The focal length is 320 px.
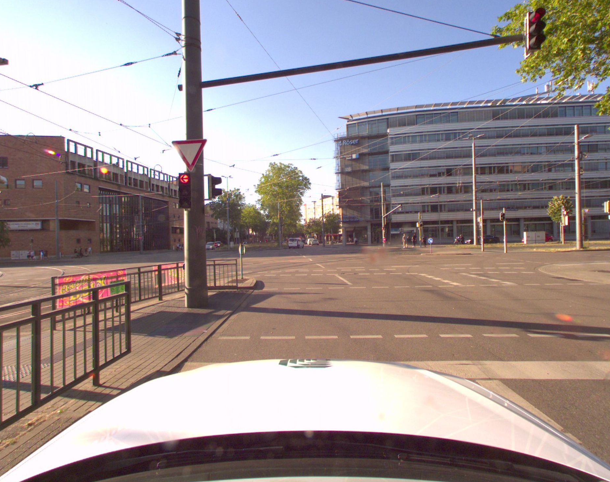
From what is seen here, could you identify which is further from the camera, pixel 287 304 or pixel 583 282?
pixel 583 282

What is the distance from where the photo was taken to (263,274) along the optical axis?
14.8 metres

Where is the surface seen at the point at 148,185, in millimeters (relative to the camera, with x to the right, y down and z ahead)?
(-38613, -13486, 77804)

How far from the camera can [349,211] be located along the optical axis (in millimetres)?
64263

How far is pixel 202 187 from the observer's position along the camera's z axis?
761 cm

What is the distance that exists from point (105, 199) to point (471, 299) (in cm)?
6964

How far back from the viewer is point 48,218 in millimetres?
52233

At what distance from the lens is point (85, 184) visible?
57.5 m

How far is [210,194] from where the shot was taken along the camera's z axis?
24.7 ft

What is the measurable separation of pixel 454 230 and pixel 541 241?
1877cm

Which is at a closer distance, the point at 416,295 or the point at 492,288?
the point at 416,295

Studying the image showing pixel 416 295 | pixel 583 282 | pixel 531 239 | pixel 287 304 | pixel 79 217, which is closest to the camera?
pixel 287 304

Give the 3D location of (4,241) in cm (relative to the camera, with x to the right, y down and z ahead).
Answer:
(-4420, 4, 4605)

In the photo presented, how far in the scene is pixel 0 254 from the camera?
5110cm

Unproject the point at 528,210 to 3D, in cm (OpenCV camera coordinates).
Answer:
(4028, -554, 5764)

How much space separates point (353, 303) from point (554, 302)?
15.2ft

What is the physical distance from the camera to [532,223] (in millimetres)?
58985

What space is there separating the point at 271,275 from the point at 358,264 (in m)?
6.44

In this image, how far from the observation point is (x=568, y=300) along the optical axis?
7794 mm

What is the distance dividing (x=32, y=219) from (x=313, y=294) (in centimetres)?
6252

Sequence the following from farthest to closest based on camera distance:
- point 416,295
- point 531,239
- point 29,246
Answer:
point 29,246
point 531,239
point 416,295

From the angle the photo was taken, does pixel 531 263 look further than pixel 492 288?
Yes

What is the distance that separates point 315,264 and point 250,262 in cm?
638
